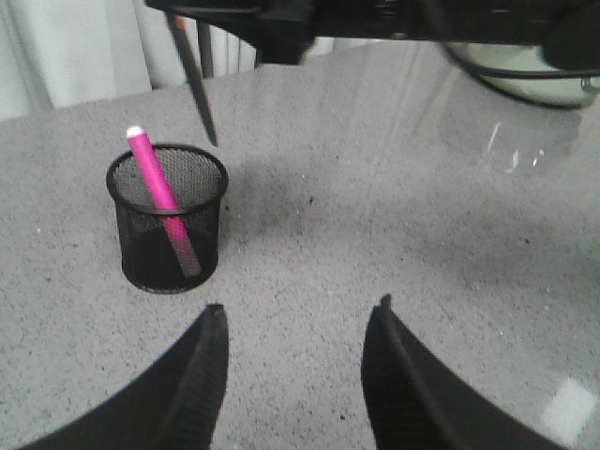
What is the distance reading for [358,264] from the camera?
450 mm

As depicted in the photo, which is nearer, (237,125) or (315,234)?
(315,234)

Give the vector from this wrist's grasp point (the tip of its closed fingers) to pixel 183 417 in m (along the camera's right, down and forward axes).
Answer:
(-0.017, -0.001, -0.047)

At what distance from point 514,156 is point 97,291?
1.870 ft

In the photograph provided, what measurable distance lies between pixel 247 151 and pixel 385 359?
19.29 inches

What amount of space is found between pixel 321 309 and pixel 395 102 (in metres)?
0.441

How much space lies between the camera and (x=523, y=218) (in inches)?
21.82

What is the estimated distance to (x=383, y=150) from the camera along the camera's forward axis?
62.0 centimetres

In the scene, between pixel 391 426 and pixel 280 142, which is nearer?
pixel 391 426

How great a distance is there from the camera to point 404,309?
41.8cm

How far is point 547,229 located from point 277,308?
1.145 ft

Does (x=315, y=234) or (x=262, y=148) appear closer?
(x=315, y=234)

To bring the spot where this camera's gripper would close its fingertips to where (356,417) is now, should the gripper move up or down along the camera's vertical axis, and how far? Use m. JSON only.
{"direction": "down", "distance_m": 0.119}

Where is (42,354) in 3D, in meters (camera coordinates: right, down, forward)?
(-0.183, 0.105, 0.330)

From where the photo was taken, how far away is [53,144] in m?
0.509

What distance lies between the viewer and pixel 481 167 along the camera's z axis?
62.8cm

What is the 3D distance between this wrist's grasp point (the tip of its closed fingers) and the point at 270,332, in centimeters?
26.9

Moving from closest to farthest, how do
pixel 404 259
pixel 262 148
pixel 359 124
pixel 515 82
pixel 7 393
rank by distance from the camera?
pixel 7 393 → pixel 404 259 → pixel 262 148 → pixel 359 124 → pixel 515 82

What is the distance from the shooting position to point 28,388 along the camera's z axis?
311 mm

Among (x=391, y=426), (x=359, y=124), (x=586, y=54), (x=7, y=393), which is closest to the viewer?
(x=391, y=426)

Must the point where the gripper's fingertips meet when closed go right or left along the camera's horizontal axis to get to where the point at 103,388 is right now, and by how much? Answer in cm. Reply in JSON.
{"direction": "left", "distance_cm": 13.5}

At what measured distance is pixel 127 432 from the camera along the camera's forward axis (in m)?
0.062

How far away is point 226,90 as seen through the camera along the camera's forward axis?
0.674m

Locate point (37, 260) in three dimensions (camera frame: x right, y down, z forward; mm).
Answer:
(-220, 45, 390)

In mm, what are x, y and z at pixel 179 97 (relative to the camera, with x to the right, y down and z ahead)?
(-165, -150, 634)

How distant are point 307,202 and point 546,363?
0.885ft

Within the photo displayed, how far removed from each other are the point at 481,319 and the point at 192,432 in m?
0.399
